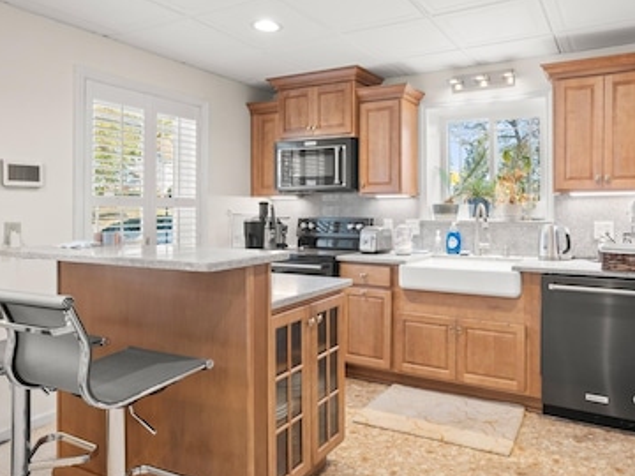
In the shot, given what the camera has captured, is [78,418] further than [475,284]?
No

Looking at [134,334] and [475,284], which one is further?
[475,284]

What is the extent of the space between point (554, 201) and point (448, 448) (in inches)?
78.9

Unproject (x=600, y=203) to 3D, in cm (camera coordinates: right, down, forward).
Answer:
(216, -26, 341)

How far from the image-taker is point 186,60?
13.4 feet

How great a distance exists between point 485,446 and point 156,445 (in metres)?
1.75

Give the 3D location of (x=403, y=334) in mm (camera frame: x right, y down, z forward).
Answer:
(664, 712, 3651)

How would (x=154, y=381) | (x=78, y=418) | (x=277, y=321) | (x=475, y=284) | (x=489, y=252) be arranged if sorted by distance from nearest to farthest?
(x=154, y=381), (x=277, y=321), (x=78, y=418), (x=475, y=284), (x=489, y=252)

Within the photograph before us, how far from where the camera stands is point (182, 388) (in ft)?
7.10

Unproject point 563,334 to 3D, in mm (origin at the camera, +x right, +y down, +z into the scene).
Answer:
(1586, 614, 2971)

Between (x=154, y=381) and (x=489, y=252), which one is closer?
(x=154, y=381)

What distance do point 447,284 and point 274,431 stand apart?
1732mm

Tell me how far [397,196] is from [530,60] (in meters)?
1.59

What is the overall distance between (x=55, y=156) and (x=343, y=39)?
206 centimetres

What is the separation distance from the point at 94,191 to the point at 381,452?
102 inches

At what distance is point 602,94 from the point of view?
3076mm

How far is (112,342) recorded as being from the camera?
92.6 inches

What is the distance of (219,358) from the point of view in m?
2.03

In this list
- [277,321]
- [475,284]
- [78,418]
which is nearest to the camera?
[277,321]

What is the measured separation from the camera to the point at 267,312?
2.00 metres

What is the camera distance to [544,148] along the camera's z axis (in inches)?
144

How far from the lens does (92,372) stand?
187 centimetres

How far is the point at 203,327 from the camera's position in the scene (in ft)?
6.79
